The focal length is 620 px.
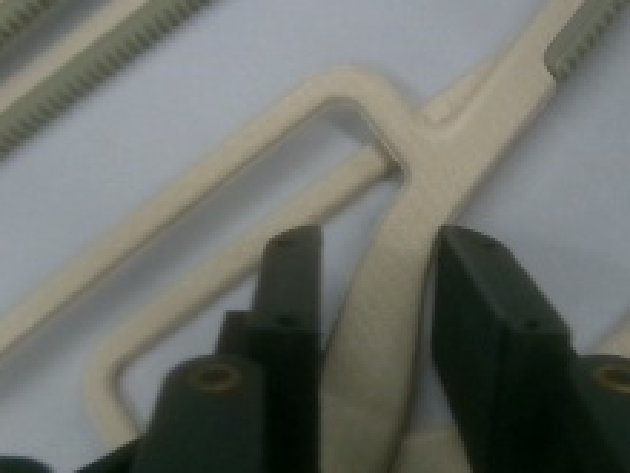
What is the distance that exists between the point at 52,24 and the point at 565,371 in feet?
0.362

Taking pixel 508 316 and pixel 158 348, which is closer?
pixel 508 316

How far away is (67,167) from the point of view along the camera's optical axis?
0.111 metres

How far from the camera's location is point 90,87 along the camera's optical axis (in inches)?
4.49

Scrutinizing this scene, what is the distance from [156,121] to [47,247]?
2.9 centimetres

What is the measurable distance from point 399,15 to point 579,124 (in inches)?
1.32

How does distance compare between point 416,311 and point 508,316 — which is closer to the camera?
point 508,316

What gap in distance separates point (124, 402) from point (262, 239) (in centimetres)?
3.4

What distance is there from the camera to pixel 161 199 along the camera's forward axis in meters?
0.103

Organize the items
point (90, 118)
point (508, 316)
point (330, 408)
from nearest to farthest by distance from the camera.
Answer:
point (508, 316) < point (330, 408) < point (90, 118)

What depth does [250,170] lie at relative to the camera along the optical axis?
0.334ft

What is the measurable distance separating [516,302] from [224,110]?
2.36 inches

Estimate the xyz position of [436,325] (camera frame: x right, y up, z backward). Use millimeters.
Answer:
(18, -13, -90)

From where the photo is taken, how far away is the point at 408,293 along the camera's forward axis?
9.1cm

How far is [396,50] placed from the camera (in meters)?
0.101

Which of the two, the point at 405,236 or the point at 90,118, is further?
the point at 90,118

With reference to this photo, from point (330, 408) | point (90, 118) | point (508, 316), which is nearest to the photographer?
point (508, 316)

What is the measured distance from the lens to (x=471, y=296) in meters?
0.078

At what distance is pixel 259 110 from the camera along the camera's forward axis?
0.346 ft

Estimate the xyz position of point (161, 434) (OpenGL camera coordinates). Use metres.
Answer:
(-0.014, -0.018, -0.058)

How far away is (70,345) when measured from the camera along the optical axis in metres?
0.102

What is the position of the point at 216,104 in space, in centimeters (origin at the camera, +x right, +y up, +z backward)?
(-1.7, 2.3, -10.8)

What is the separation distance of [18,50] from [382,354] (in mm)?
91
